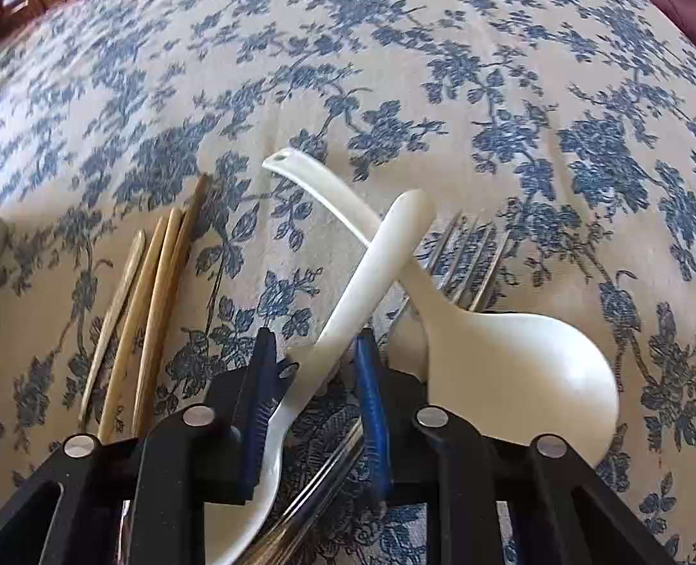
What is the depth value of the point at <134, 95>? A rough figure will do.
9 in
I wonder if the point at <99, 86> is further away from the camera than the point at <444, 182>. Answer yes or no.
yes
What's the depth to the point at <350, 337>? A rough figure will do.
5 in
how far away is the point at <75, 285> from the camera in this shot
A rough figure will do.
6 in
